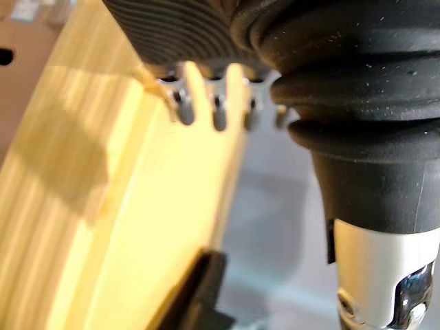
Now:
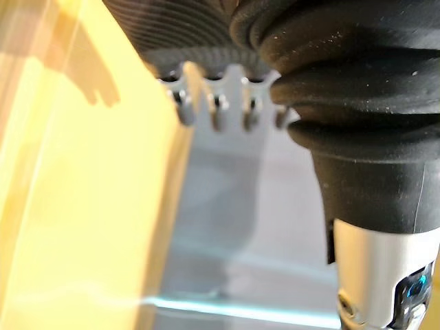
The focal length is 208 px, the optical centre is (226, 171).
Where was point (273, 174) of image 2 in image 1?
hidden
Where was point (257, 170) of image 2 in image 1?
[304, 196]
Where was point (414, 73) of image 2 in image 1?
on the gripper
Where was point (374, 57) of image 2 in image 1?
on the gripper
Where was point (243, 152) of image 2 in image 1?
[288, 176]
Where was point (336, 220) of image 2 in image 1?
on the gripper
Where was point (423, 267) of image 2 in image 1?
on the gripper
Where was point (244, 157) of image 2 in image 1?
[290, 181]
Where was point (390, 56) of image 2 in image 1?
on the gripper
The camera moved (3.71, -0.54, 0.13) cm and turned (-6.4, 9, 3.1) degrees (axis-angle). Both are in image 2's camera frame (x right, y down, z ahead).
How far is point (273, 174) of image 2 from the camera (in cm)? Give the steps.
Match in image 1: hidden, so can't triangulate
Depth by eye ≈ 69.7 cm
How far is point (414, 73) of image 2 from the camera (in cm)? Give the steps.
Match in image 1: it moves with the camera, so can't triangulate
Depth by eye ≈ 4.7 cm
